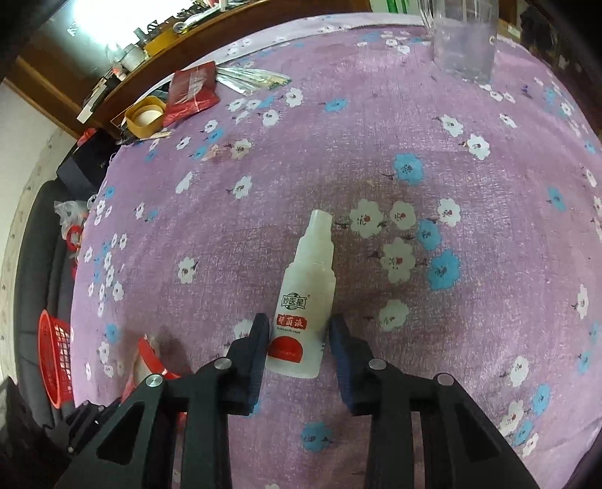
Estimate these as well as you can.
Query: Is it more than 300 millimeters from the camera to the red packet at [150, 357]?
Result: no
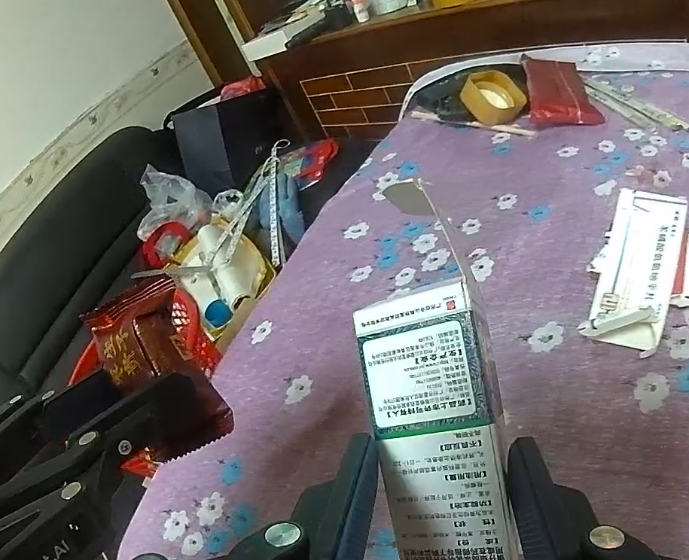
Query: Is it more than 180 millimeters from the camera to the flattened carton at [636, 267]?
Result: yes
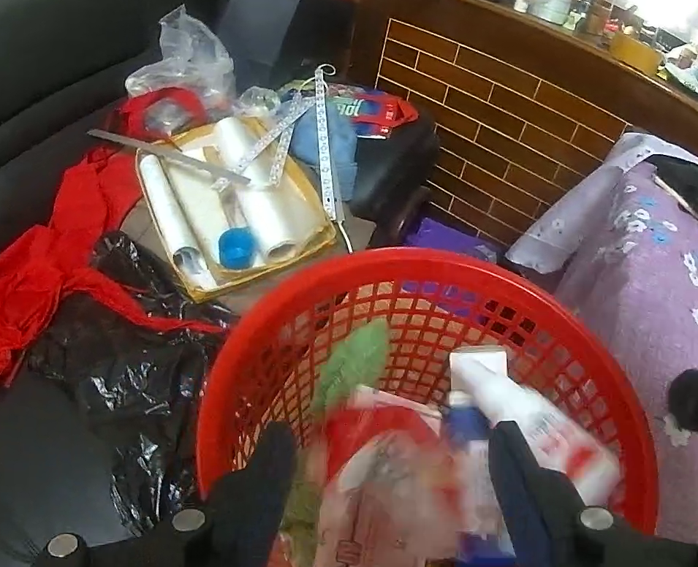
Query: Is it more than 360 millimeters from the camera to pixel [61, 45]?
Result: yes
